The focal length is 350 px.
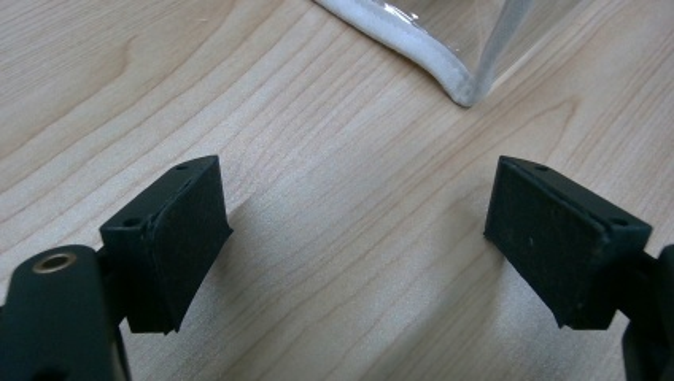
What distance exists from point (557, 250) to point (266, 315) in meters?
0.072

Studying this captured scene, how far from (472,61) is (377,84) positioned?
0.040 meters

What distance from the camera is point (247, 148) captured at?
116mm

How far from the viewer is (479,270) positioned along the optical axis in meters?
0.101

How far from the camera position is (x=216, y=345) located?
0.092 metres

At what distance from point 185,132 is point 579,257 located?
0.379 ft

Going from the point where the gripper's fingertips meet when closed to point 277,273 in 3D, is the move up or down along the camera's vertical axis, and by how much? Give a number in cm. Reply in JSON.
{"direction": "down", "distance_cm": 2.9}

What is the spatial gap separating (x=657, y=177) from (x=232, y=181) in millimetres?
141

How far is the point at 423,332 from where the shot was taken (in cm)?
9.4

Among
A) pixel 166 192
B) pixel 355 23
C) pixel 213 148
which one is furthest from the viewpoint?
pixel 355 23

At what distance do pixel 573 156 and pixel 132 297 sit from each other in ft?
0.440

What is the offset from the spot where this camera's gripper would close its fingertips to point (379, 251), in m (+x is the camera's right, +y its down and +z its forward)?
(0.008, 0.023, -0.005)

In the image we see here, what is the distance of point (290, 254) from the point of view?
0.334 ft

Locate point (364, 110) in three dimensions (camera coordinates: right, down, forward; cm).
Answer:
(1.0, -2.9, 12.3)

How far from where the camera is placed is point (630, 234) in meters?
0.058

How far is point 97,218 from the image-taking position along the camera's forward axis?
0.105 meters

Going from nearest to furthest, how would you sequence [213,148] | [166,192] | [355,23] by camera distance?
[166,192] < [213,148] < [355,23]

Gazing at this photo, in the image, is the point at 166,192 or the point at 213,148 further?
the point at 213,148

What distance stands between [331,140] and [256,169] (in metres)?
0.027

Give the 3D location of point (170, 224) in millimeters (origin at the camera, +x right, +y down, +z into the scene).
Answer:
(-32, 6, 65)

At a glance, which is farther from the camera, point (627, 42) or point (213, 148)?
point (627, 42)

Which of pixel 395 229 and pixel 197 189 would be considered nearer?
pixel 197 189

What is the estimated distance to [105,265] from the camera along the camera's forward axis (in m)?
0.063

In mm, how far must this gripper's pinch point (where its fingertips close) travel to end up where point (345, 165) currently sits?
7

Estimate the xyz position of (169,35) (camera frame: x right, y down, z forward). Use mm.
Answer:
(-66, -61, 135)

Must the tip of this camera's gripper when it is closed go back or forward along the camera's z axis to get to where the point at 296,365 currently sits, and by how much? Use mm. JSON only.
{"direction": "back", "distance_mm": 18}

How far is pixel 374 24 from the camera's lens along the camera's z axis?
13.4 cm
